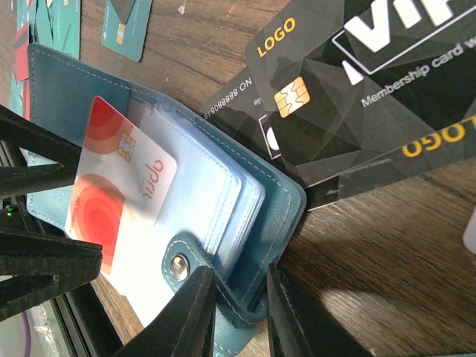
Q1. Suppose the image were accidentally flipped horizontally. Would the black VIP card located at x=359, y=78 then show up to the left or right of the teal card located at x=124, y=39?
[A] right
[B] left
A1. [B]

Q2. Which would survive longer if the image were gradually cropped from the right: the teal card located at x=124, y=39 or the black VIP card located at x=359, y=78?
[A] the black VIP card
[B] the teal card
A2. [B]

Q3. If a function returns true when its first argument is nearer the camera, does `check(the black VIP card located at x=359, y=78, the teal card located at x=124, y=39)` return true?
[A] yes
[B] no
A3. [A]

